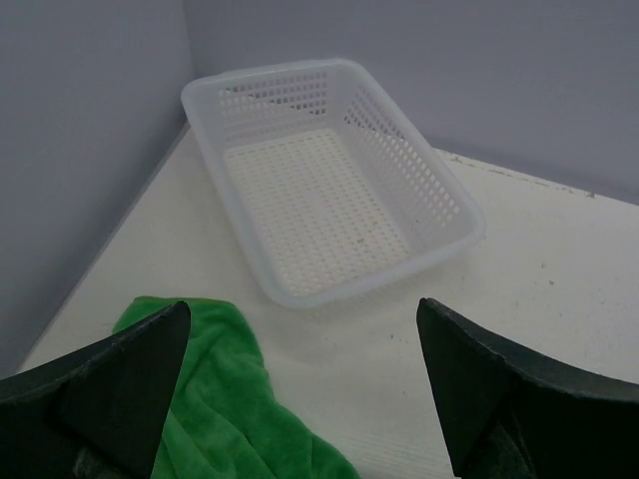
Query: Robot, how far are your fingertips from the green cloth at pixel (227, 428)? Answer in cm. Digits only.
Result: 27.0
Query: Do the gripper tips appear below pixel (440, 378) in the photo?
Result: no
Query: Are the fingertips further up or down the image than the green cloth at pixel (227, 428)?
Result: up
